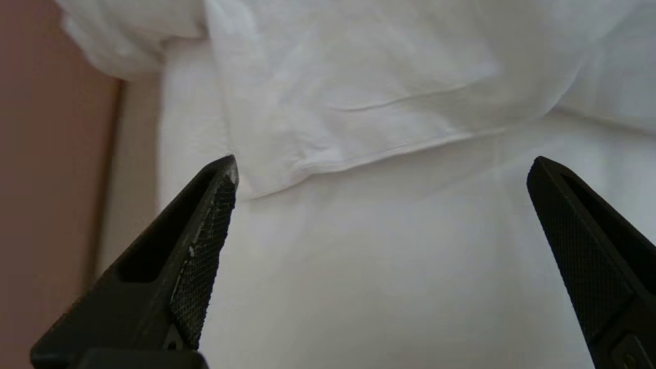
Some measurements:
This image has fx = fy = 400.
**Question:** Can you tell how far the duvet seen at (353, 70) is from the camera (cm)? Round it. Number only.
**Answer:** 14

**Question:** The surface at (295, 361): more than 10 cm from the lens or not?
**Answer:** yes

**Question:** Estimate how far from the lens the surface at (547, 321) is. [cm] Round it. Number only.
**Answer:** 12

